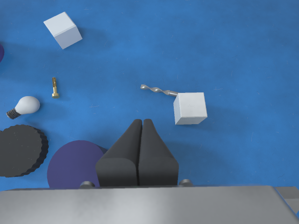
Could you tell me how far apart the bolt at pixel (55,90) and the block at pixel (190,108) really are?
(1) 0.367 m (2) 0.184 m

(2) 0.184 m

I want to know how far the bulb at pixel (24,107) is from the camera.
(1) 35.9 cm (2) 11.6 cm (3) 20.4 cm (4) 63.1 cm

(3) 20.4 cm

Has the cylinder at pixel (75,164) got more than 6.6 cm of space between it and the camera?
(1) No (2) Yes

(2) Yes

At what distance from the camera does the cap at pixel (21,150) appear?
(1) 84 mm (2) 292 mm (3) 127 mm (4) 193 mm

(4) 193 mm

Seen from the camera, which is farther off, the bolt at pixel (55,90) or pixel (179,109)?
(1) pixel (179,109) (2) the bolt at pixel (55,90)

(2) the bolt at pixel (55,90)

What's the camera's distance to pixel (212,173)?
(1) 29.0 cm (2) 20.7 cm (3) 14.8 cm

(2) 20.7 cm

